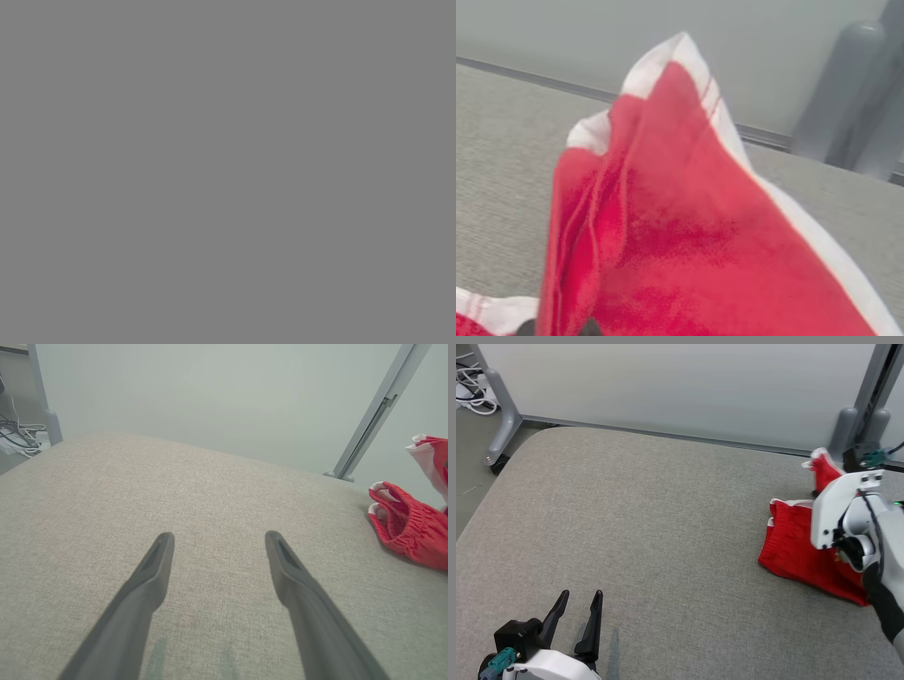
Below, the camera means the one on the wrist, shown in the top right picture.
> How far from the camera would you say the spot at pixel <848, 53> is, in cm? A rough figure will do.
It's about 55 cm away.
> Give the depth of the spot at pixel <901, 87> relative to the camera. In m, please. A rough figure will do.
Approximately 0.57 m.
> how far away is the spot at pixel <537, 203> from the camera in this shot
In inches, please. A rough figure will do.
9 in from the camera.
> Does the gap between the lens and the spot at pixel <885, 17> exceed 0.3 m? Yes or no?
yes
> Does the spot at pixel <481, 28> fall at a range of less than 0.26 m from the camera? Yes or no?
no
